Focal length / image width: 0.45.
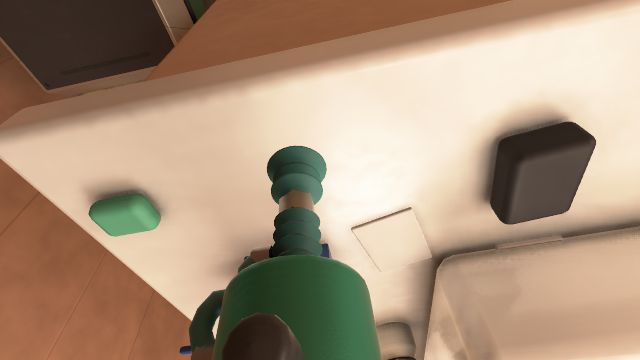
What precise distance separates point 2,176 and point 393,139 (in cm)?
105.3

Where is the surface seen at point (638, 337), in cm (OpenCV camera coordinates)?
(25.0, 12.3, 23.3)

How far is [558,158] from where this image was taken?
0.656ft

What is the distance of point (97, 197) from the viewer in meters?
0.239

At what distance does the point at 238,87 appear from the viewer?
0.187m

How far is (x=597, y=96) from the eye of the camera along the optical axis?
204 millimetres

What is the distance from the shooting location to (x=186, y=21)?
29.61 inches

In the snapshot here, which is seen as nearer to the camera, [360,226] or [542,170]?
[542,170]

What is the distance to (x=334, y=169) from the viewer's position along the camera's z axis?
0.234 m

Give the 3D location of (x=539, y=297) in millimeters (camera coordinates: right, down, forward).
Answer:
(196, 105, 266)

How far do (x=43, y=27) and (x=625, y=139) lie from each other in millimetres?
1057

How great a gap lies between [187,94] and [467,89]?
0.182 m

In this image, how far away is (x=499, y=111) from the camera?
207 mm

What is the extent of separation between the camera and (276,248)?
9.2 centimetres

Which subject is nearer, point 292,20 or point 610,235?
point 610,235

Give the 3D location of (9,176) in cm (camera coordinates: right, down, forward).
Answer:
(-83.4, -0.9, 79.8)

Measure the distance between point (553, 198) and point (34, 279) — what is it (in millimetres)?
1154

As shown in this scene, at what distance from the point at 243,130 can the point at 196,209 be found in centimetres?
9.4

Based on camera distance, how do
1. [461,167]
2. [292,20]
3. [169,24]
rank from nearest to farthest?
[461,167]
[292,20]
[169,24]

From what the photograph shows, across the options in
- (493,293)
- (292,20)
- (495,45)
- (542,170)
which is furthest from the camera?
(292,20)

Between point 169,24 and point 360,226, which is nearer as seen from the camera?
point 360,226

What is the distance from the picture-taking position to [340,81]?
0.186 m

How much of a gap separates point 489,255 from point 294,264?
0.302 m
